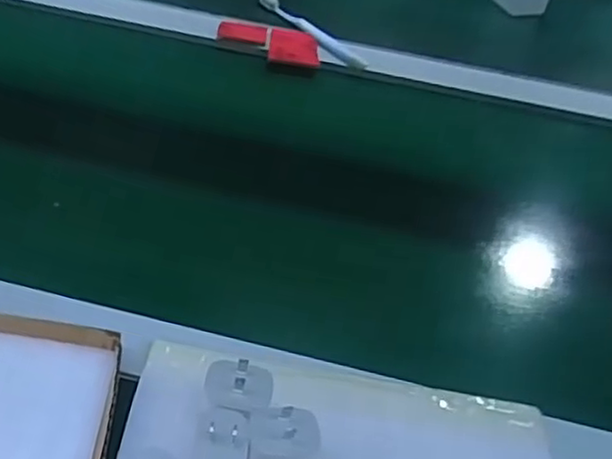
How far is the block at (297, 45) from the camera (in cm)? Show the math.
Edges: (267, 44), (318, 52)
Actual size ≈ 5.9 cm
Size in the image = √((318 - 267)² + (52 - 44)²) = 52 px
Focal length ≈ 680 px
Distance = focal length · actual size / size in the image = 680 · 5.9 / 52 = 77.2 cm
